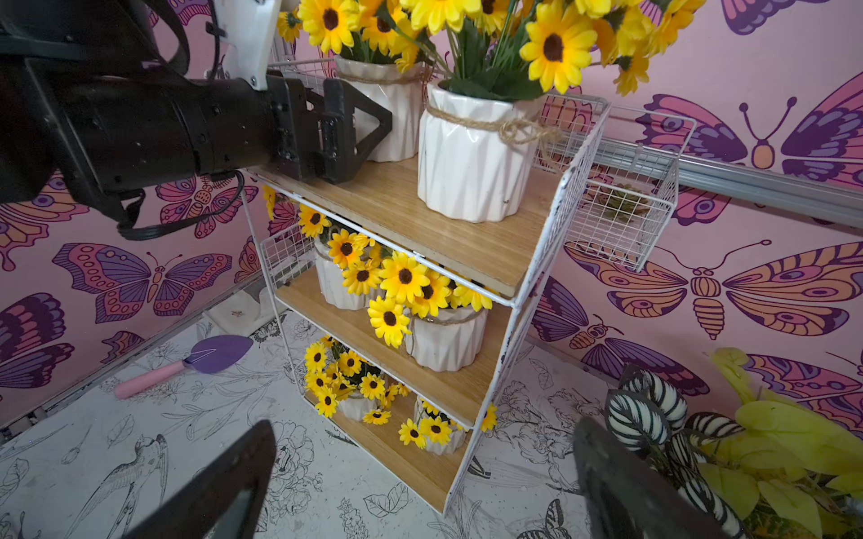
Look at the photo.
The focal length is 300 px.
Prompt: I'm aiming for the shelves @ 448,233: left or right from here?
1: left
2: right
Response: 2

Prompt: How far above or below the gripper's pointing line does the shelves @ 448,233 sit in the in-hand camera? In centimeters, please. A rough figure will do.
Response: 1 cm up

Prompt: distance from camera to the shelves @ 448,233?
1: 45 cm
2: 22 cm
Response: 2

